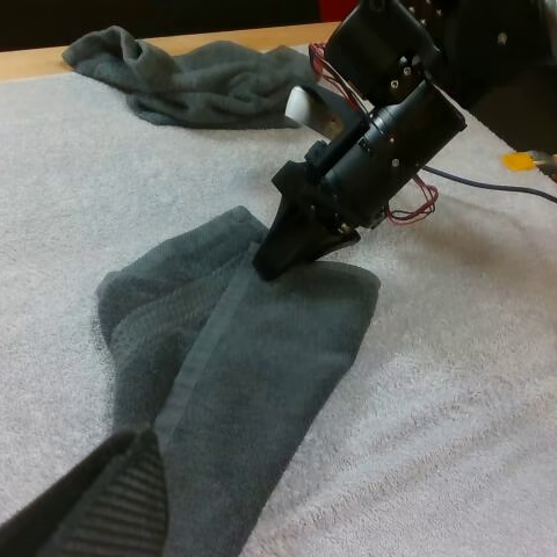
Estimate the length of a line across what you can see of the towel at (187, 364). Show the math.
Real size ≈ 16.7 cm
Opposite edges: (98, 311), (303, 433)
Size in the image = √((303 − 98)² + (433 − 311)²) = 239 px
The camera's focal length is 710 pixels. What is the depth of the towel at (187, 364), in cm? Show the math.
Depth = focal length × real size / size in the image = 710 × 16.7 / 239 = 49.6 cm
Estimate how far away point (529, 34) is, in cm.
41.6
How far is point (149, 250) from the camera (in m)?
0.561
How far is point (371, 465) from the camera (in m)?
0.464
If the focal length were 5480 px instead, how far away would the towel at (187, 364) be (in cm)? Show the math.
Depth = focal length × real size / size in the image = 5480 × 16.7 / 239 = 382.9 cm
